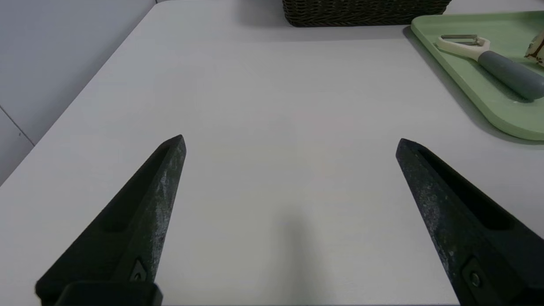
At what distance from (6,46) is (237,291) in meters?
0.295

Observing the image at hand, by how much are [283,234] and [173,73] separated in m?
0.255

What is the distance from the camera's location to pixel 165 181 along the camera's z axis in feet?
0.317

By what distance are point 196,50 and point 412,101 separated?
280 millimetres

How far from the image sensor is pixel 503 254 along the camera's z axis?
6.7 centimetres

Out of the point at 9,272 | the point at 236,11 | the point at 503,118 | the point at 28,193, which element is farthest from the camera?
the point at 236,11

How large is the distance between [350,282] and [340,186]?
0.235 ft

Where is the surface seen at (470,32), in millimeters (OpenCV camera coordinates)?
(278, -168, 400)

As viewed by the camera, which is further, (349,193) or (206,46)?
(206,46)

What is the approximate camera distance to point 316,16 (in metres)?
0.420

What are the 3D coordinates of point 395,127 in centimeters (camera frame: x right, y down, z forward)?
(11.3, -2.3, 26.4)

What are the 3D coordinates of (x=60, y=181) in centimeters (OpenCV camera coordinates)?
(-17.3, 2.3, 22.9)

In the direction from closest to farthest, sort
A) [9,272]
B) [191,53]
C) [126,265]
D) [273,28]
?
[126,265]
[9,272]
[191,53]
[273,28]

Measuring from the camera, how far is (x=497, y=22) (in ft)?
1.372

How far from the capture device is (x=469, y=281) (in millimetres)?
79

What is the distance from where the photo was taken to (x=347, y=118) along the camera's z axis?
0.276 m

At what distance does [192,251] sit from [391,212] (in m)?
0.138

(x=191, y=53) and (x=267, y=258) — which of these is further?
(x=191, y=53)

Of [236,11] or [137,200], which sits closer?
[137,200]

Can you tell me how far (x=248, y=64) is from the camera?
0.359 m

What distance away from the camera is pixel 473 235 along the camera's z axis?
3.00 inches

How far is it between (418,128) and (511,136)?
0.251 feet

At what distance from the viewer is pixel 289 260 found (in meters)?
0.177
